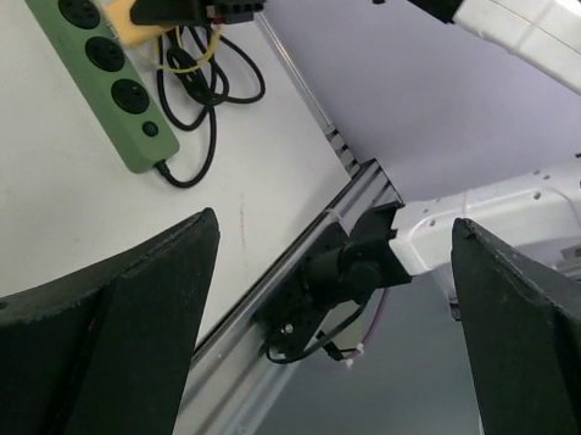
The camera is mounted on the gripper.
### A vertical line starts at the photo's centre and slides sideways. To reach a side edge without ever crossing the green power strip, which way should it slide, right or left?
right

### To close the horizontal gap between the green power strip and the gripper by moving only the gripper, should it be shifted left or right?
left

